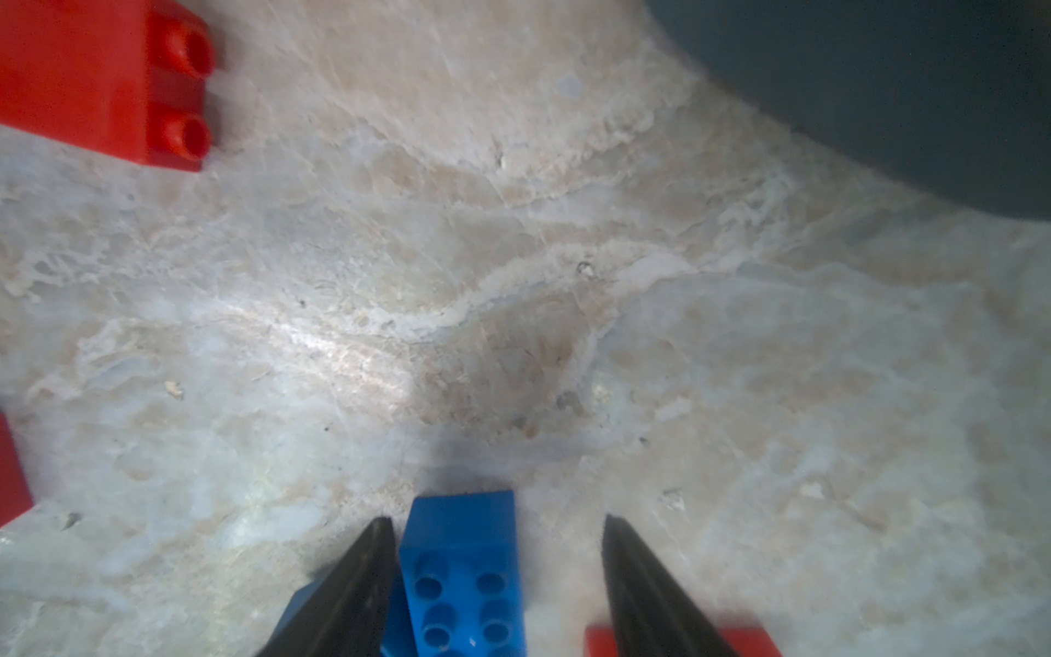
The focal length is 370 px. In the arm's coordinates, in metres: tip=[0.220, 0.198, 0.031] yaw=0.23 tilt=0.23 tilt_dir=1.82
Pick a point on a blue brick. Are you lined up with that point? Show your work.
Blue brick: pixel (457, 553)
Where the gripper would land: (494, 519)
Offset right in the image ≈ -0.010 m
Offset up in the image ≈ -0.006 m
Image right, in the arm's axes = (cos(yaw), sin(yaw)) = (cos(0.23), sin(0.23)) = (0.974, 0.228)
Image up, in the arm's axes = (-sin(yaw), cos(yaw)) = (-0.228, 0.974)
Move = offset right × image right + offset up × image up = -0.010 × (0.974, 0.228) + (-0.006) × (-0.228, 0.974) = (-0.008, -0.008) m
New position = tip + move = (0.220, 0.198) + (-0.008, -0.008) = (0.212, 0.190) m
Length of the move = √((-0.008)² + (-0.008)²) = 0.011 m
Lined up (within 0.02 m)? 0.011 < 0.02, so yes
